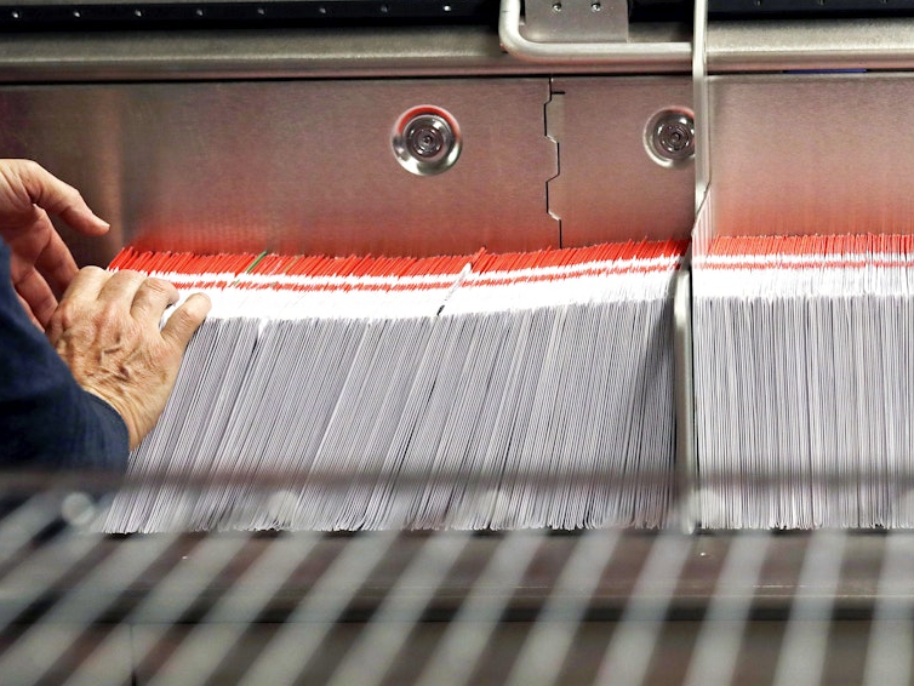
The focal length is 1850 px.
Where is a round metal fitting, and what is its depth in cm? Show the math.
Location: (427, 141)
Endpoints: (399, 119), (453, 163)
Apparent size = √((453 − 399)² + (163 − 119)²) = 70 px
True size ≈ 4.2 cm
Distance = focal length × true size ÷ apparent size = 1850 × 4.2 ÷ 70 = 111.0 cm
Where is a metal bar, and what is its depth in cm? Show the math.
Location: (576, 50)
Endpoints: (501, 23), (685, 59)
Apparent size = √((685 − 501)² + (59 − 23)²) = 187 px
True size ≈ 10.8 cm
Distance = focal length × true size ÷ apparent size = 1850 × 10.8 ÷ 187 = 106.8 cm
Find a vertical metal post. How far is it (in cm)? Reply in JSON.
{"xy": [683, 290], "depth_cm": 97.1}
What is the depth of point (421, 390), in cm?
98.8
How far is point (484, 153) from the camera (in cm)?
111.0
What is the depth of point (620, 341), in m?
0.989
